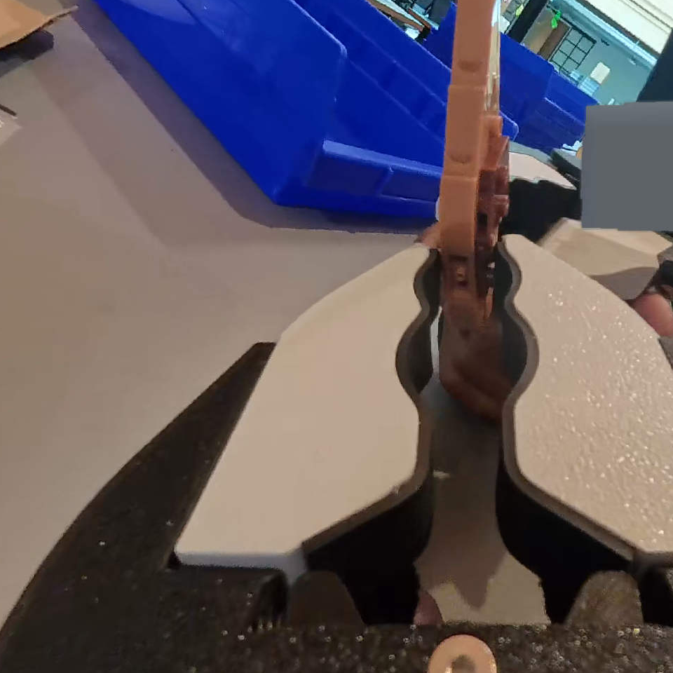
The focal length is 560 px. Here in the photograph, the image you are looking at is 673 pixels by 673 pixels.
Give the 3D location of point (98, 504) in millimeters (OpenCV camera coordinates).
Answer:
(-27, 20, 80)

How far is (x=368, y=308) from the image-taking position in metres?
0.104

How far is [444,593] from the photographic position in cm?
19.8

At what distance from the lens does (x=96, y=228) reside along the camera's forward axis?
25.8 cm

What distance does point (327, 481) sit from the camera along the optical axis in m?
0.075

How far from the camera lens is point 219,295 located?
0.263 m

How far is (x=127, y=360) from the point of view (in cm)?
21.5

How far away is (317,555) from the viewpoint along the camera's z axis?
69 mm

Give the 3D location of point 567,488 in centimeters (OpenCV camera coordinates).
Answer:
(2.9, 1.9, 6.7)

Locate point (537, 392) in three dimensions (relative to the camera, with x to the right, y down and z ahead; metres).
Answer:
(0.030, 0.008, 0.081)

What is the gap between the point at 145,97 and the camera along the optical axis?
373mm

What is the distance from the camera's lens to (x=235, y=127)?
0.361 meters
